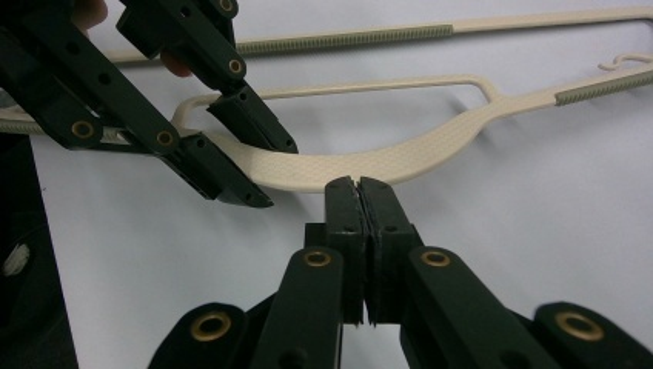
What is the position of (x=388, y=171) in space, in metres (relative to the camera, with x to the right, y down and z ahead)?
(0.021, -0.004, 0.110)

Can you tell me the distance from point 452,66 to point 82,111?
0.182 m

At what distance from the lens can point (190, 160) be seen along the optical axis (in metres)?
0.121

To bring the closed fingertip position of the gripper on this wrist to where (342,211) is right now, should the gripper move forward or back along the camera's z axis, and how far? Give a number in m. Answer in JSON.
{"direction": "back", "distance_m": 0.028}

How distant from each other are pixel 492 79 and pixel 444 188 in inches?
3.10

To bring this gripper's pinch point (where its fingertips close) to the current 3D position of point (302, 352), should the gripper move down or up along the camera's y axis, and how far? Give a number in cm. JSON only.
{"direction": "down", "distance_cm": 1.8}

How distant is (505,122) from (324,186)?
12.3 cm

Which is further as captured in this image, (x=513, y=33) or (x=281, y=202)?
(x=513, y=33)

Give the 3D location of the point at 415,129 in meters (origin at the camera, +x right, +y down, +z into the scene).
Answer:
(0.047, -0.029, 0.177)

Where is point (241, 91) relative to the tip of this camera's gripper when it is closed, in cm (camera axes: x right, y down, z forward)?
(-4.2, -4.3, 1.8)

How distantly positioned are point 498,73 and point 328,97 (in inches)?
3.90

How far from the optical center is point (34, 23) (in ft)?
0.287

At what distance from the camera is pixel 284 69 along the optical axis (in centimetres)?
20.0

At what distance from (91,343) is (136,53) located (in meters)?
0.165

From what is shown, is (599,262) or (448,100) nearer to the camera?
(599,262)

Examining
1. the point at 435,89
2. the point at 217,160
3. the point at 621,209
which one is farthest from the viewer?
the point at 435,89

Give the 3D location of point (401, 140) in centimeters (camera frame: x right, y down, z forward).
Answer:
(3.9, -2.3, 17.4)

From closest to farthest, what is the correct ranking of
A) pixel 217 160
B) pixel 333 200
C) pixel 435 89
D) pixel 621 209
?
pixel 333 200 → pixel 217 160 → pixel 621 209 → pixel 435 89

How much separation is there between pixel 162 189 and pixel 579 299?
0.193 m

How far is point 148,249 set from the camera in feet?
0.501

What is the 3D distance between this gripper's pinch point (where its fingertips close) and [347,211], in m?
0.029

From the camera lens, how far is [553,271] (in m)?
0.141

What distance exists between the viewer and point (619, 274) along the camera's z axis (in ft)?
0.458

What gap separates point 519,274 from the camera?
0.464 ft

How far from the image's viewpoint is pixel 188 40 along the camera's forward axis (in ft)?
0.392

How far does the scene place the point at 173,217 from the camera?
16.0 cm
